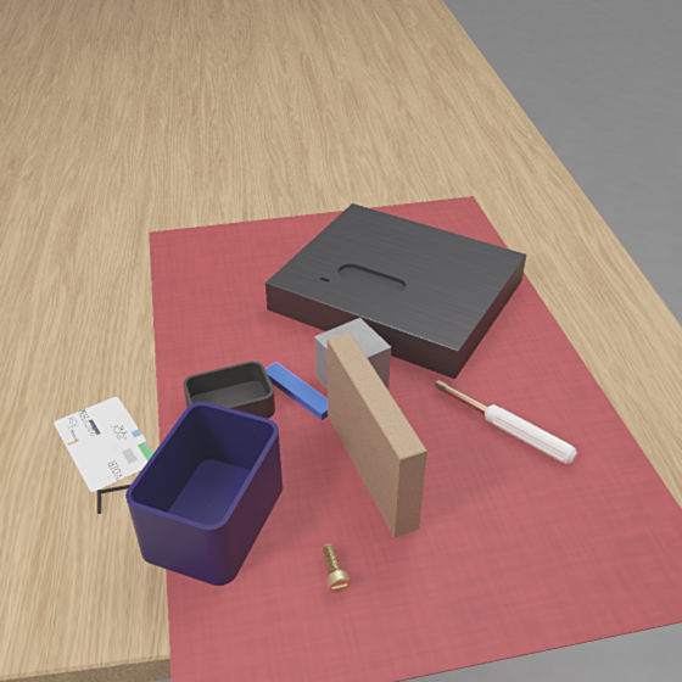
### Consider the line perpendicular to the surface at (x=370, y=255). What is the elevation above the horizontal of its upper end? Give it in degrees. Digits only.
90

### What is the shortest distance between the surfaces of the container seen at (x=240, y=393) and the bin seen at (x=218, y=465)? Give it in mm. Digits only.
25

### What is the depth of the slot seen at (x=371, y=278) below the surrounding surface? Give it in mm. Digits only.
5

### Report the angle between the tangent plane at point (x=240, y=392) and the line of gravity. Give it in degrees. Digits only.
90

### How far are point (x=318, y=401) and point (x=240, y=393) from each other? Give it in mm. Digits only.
67

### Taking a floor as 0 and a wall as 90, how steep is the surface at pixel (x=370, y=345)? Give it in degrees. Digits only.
0

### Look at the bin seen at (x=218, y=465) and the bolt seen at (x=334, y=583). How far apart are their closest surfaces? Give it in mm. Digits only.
48

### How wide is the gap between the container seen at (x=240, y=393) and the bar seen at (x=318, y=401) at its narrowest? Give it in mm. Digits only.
5

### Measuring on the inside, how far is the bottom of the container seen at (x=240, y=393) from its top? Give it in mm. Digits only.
20

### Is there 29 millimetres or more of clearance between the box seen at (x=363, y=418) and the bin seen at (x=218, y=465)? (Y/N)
Y

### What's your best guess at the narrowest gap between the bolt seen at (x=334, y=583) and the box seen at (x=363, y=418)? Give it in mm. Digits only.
43

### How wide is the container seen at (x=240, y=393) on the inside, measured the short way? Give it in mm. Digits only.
42

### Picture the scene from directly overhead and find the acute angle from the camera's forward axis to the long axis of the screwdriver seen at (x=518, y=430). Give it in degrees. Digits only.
50

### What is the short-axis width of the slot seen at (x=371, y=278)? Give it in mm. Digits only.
23

